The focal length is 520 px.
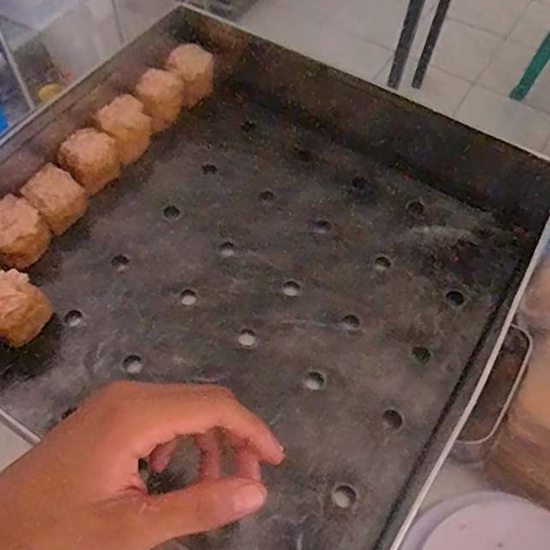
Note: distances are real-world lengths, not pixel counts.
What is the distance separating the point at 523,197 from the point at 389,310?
0.566 feet

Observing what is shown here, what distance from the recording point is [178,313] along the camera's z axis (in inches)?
17.41

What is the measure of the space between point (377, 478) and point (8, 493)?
0.244 meters

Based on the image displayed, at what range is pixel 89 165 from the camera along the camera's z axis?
0.461 metres

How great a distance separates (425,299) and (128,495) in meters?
0.314

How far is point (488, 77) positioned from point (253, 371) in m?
1.866

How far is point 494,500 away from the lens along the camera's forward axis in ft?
1.135

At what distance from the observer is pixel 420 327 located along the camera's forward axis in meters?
0.442

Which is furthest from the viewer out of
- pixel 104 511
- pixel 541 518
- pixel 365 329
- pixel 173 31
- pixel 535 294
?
pixel 173 31

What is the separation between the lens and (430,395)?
1.331 ft

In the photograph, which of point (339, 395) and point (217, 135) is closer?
point (339, 395)

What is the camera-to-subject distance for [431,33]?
5.646 feet

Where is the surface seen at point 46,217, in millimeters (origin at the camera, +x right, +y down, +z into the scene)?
(-193, -48, 432)

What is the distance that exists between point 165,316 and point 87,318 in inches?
2.58

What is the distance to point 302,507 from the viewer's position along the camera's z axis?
0.357 metres

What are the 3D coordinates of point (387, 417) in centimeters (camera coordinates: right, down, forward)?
(8.6, 11.1, 39.7)

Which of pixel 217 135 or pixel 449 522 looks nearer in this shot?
pixel 449 522

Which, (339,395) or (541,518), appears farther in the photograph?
(339,395)

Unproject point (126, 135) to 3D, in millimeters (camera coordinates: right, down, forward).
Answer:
(-140, -130, 492)

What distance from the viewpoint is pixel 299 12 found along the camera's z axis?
2.093m

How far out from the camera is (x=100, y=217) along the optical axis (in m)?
0.487

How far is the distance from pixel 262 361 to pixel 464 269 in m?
0.202

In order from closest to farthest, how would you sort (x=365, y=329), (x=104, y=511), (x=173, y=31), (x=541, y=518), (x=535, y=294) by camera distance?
(x=104, y=511), (x=541, y=518), (x=535, y=294), (x=365, y=329), (x=173, y=31)
